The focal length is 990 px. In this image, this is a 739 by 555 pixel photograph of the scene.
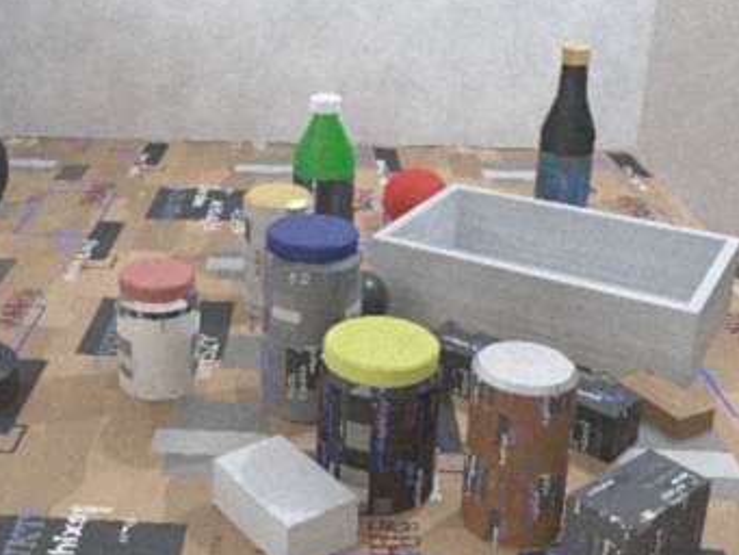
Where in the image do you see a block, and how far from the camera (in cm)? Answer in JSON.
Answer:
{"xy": [668, 406], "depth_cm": 82.0}

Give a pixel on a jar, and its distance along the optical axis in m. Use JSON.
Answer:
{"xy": [304, 306], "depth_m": 0.752}

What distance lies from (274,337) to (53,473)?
0.630ft

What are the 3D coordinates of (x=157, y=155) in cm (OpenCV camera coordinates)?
(-31.7, -18.2, 145.2)

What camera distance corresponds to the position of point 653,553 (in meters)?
0.650

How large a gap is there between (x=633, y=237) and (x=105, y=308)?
1.776 ft

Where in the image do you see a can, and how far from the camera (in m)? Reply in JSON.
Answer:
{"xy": [519, 445], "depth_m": 0.640}

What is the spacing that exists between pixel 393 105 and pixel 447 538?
0.943 meters

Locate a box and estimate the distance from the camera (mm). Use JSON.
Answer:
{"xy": [284, 501], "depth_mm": 647}

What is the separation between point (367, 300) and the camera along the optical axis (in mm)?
924

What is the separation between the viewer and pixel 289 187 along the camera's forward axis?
955 millimetres

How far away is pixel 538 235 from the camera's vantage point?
110.0cm

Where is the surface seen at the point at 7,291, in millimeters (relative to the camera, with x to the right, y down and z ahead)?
(-372, 16, 993)

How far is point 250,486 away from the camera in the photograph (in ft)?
2.163

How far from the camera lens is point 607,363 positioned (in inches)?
35.55

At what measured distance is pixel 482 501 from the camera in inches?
26.30

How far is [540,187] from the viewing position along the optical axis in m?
1.139
